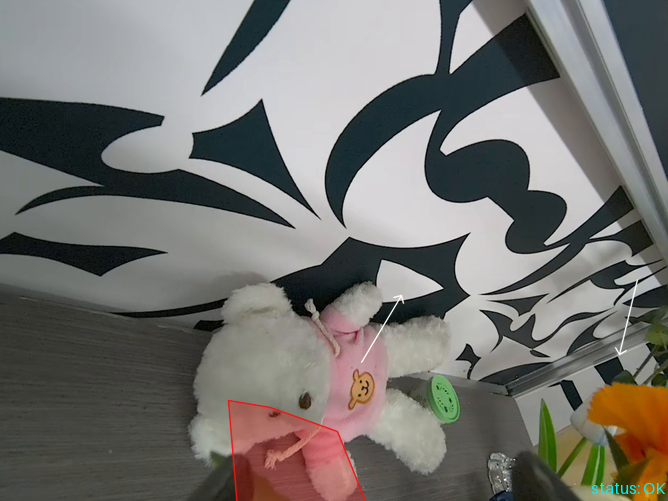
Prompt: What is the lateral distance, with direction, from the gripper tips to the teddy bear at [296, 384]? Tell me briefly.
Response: Should be 6.8 cm to the left.

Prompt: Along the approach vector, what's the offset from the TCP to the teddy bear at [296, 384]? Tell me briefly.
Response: Around 17.4 cm forward.

